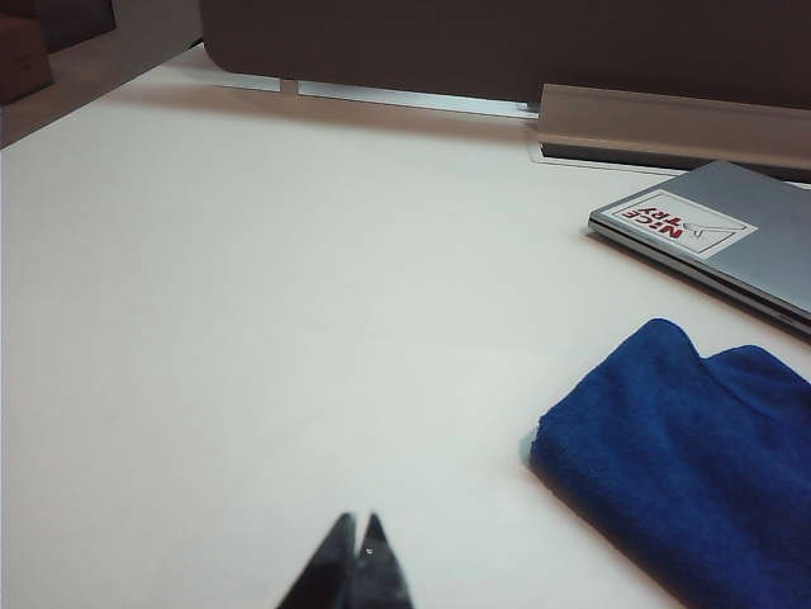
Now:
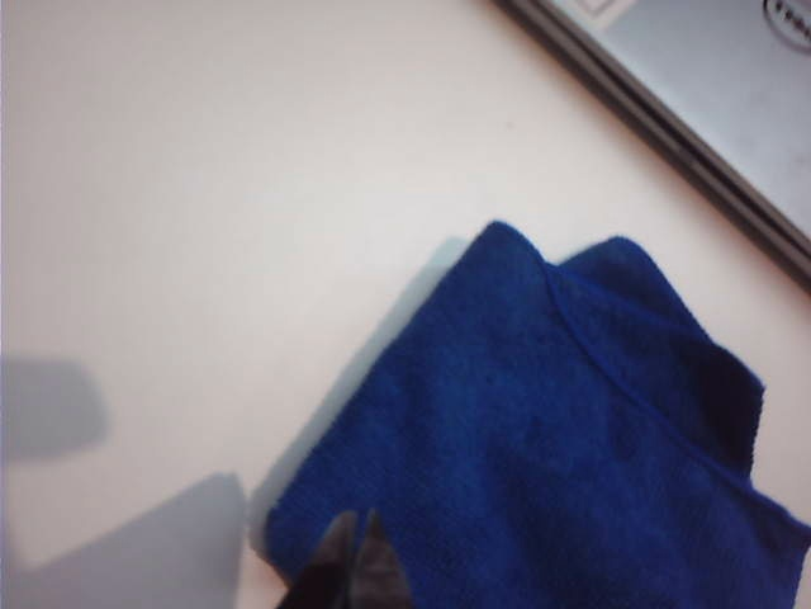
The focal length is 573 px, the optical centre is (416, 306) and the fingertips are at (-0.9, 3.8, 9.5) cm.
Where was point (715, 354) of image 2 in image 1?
out of view
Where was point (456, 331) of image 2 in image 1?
[635, 354]
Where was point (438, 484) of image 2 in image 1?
[636, 426]
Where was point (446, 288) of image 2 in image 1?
[625, 343]
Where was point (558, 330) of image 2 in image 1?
[706, 377]
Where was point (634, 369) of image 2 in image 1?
[772, 411]
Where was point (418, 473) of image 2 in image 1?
[621, 414]
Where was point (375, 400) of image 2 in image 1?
[590, 383]
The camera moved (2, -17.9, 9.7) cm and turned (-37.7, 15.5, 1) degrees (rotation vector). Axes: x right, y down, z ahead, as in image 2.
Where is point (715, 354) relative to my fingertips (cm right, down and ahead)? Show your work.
Same point in image 1: out of view, so can't triangulate
Depth by eye ~ 21.0 cm
Right of the camera = (x - centre x) * depth / focal length = (715 - 416) * 21.0 / 573 = 11.0 cm
Down from the camera = (y - centre y) * depth / focal length = (354 - 306) * 21.0 / 573 = 1.8 cm
Offset = (right, down, depth) - fingertips = (11.0, 1.8, 21.0) - (-0.9, 3.8, 9.5) = (11.9, -2.0, 11.5) cm
If I closed now, would that point be between the fingertips? no
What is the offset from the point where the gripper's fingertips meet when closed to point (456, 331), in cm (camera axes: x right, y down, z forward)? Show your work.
Same point in image 1: (635, 354)
Lens distortion: small
Corrected for the turn = (635, 354) rotated by (37.7, -15.5, -1) degrees = (485, -59)
Parallax in y = -59 - 331 = -390 px
Pixels from centre = -59 - 306 = -365 px
Depth = (focal length * move down - pixels from centre * move ahead) / parallax = (573 * (-17.9) - (-365) * 9.7) / (-390) = (-10256.7 - (-3540.5)) / (-390) = -6716.2 / (-390) = 17.2 cm
Right of the camera = (x - centre x) * depth / focal length = (456 - 416) * 17.2 / 573 = 1.2 cm
Down from the camera = (y - centre y) * depth / focal length = (331 - 306) * 17.2 / 573 = 0.8 cm
Offset = (right, down, depth) - fingertips = (1.2, 0.8, 17.2) - (-0.9, 3.8, 9.5) = (2.1, -3.0, 7.7) cm
If I closed now, would that point be between the fingertips? no
